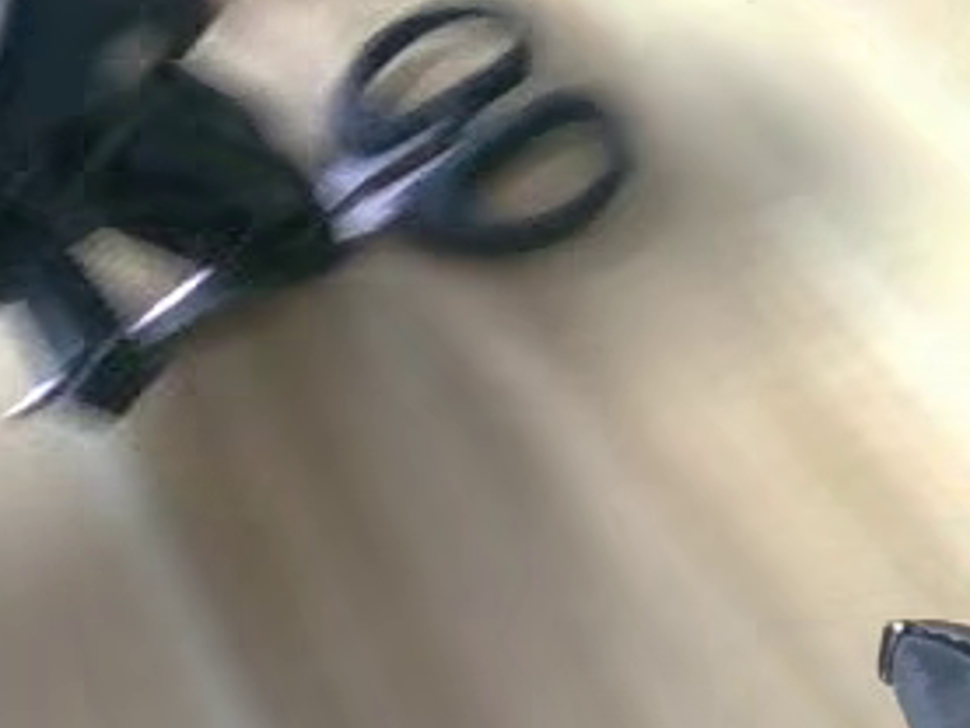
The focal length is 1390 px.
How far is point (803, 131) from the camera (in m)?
0.267
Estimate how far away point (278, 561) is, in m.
0.244
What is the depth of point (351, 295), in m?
0.268
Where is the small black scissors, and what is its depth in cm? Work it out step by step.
Position in the image: (421, 169)
Endpoints: (334, 126), (621, 126)
Apparent span = 621 - 334 = 287 px
Actual span ≈ 5.7 cm
Distance = focal length * actual span / apparent span = 1390 * 5.7 / 287 = 27.6 cm
